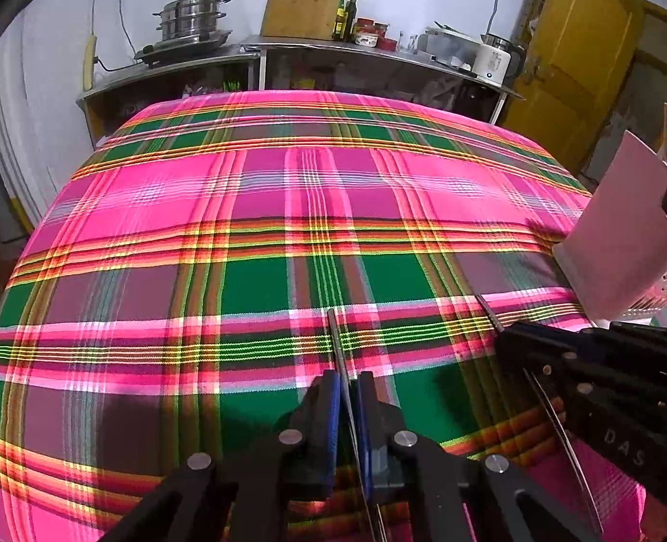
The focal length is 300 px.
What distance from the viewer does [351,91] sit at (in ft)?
4.11

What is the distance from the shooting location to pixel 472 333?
0.15 meters

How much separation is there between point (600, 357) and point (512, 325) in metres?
0.06

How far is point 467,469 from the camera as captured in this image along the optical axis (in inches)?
2.40

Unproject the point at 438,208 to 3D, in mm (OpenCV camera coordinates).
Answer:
(81, -51, 218)

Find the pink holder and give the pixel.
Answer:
(627, 228)

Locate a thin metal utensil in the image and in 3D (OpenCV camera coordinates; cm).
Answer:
(339, 347), at (0.3, 3.5, 13.4)

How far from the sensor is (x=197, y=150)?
9.64 inches

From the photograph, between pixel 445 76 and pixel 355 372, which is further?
pixel 445 76

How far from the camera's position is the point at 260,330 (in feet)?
0.44

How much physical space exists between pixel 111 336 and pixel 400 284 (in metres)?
0.16

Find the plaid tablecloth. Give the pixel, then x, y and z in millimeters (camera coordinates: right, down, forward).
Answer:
[258, 236], at (-46, -21, 175)

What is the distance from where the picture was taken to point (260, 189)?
20.6cm

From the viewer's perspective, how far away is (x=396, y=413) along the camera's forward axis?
89 mm

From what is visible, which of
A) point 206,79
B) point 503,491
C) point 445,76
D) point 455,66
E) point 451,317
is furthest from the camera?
point 445,76

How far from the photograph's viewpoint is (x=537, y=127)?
1.18 m

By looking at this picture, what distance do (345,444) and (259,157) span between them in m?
0.23

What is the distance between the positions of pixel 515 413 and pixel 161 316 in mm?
190

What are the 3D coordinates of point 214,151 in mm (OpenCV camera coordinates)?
(-110, -113, 243)

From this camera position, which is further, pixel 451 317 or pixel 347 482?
pixel 451 317
